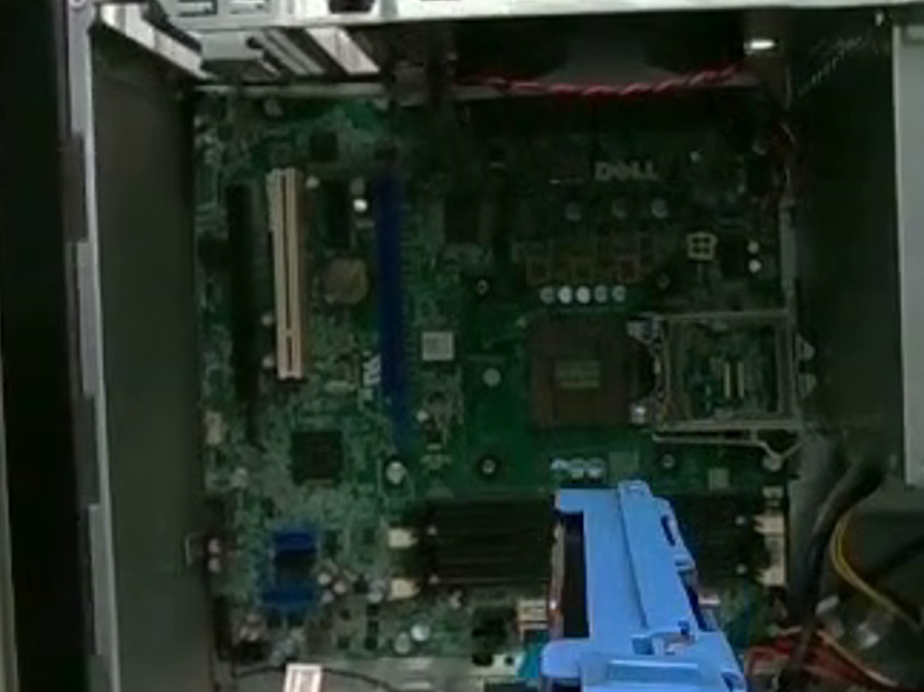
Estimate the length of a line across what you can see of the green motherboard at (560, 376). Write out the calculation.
Real size ≈ 24.4 cm
Edge pixels: (205, 378), (800, 375)
Apparent size = √((800 - 205)² + (378 - 375)²) = 595 px
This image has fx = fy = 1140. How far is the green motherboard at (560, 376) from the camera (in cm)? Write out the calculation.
Depth = focal length × real size / apparent size = 1140 × 24.4 / 595 = 46.7 cm
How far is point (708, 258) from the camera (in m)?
0.465
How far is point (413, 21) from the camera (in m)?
0.315
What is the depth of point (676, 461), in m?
0.469
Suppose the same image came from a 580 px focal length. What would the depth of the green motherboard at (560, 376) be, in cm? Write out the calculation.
Depth = focal length × real size / apparent size = 580 × 24.4 / 595 = 23.8 cm
